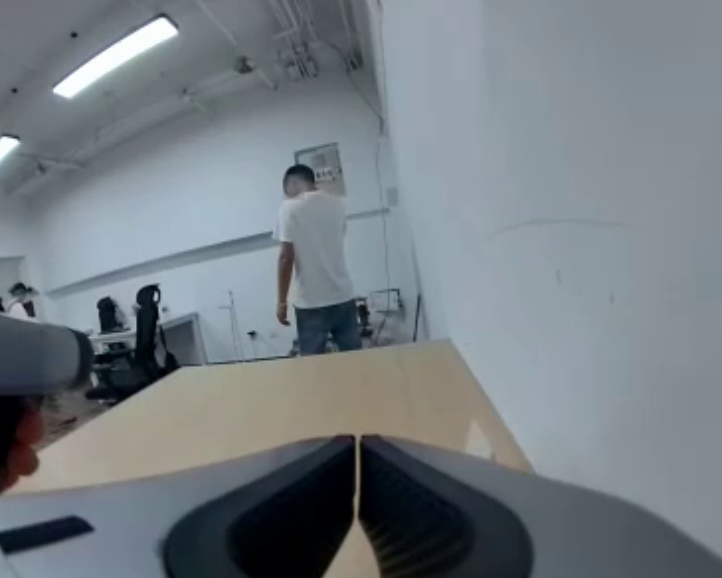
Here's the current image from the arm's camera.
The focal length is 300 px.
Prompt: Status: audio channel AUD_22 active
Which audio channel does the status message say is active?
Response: The active audio channel is AUD_22.

Prompt: Can you tell how far the point at (x=246, y=274) is from the camera? A rough figure will do.
Response: About 315 cm

Prompt: Need to know the nearer one: the point at (x=481, y=442) or the point at (x=325, y=252).
Response: The point at (x=481, y=442)

Prompt: How far apart, point to point, are the point at (x=273, y=428) and the point at (x=564, y=462)? A rough figure will do.
Response: About 49 cm

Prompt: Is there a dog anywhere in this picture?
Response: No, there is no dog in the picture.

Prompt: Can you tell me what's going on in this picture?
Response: Beyond a dark-tipped gripper and a pale wooden tabletop, a person in a white T-shirt and jeans stands facing away in a white-walled room with office chairs off to the left.

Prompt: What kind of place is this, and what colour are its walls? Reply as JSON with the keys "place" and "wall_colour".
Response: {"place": "indoor room", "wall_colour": "white"}

Prompt: Depth of the point at (x=105, y=84) from the viewer? A rough figure will do.
Response: About 209 cm

